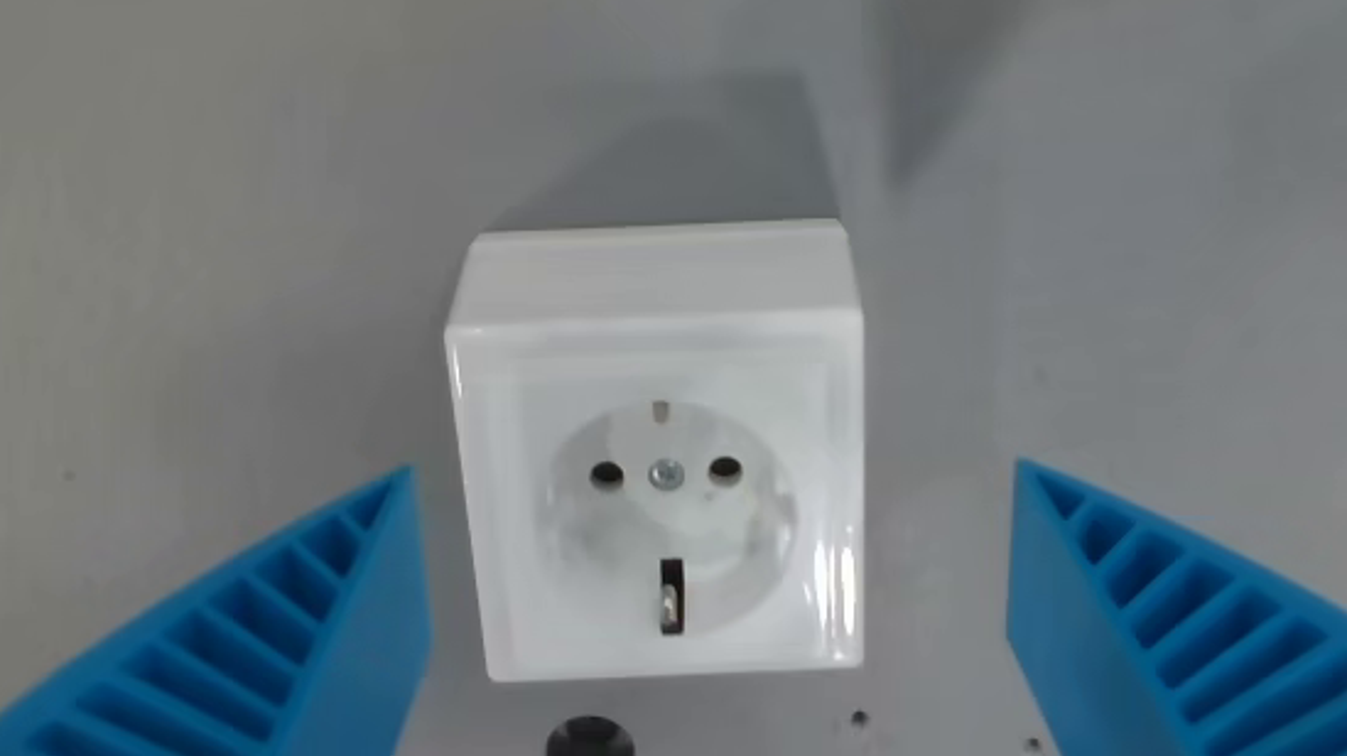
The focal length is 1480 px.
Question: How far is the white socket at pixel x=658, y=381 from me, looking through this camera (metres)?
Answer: 0.215 m

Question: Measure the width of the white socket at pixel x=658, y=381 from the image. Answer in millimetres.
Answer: 60 mm

